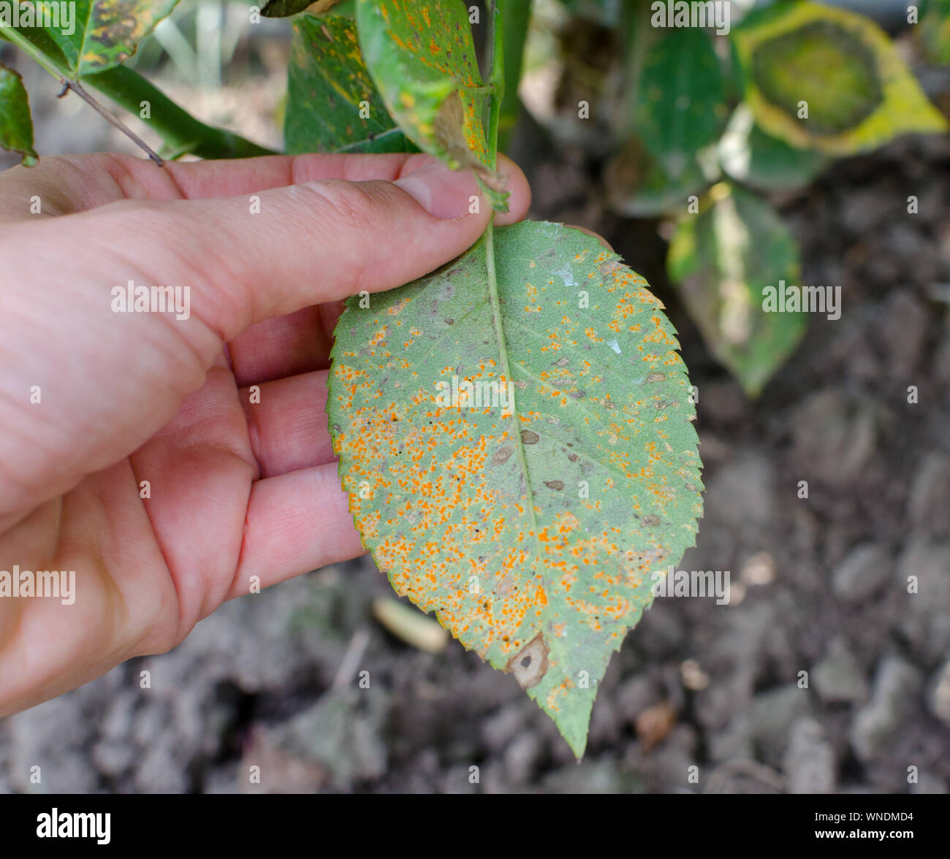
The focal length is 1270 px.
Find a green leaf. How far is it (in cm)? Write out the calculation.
Location: (528, 462)
Endpoints: (483, 237), (578, 754)
Apparent span = sqrt((578 - 483)^2 + (754 - 237)^2) = 526 px
Real span: about 8.6 cm
Depth = focal length * real span / apparent span = 1270 * 8.6 / 526 = 20.8 cm
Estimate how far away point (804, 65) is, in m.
0.304
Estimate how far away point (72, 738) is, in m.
0.306
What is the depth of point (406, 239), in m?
0.218
